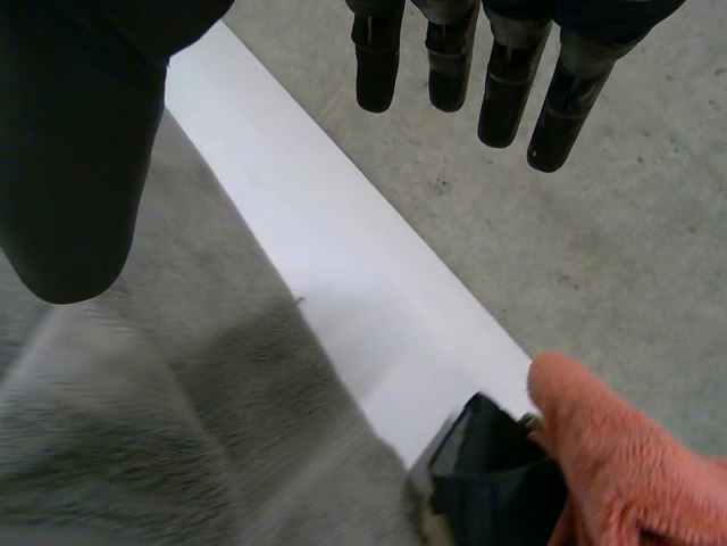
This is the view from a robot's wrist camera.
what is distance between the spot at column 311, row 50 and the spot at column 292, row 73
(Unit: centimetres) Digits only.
4.6
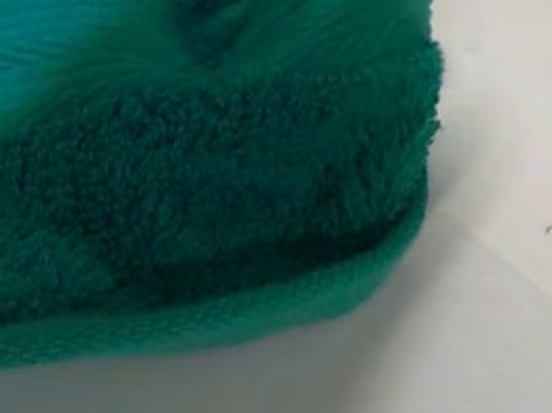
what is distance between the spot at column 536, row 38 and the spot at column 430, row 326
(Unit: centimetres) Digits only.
16.6
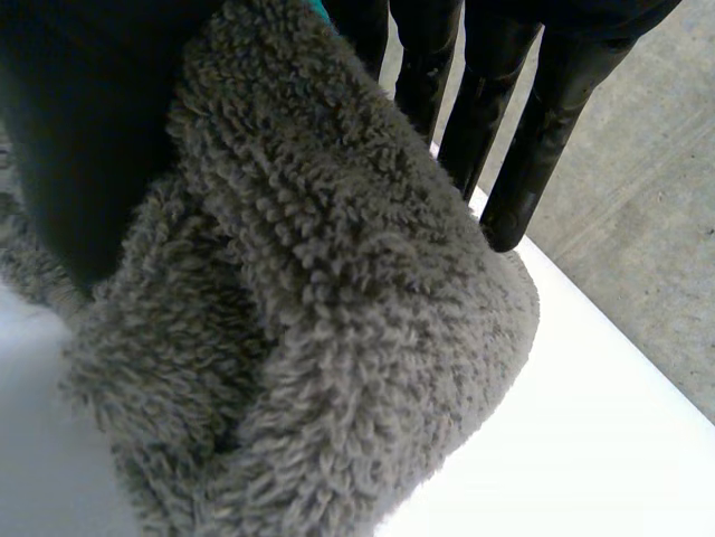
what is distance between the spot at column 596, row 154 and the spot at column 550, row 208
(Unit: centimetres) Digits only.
9.0
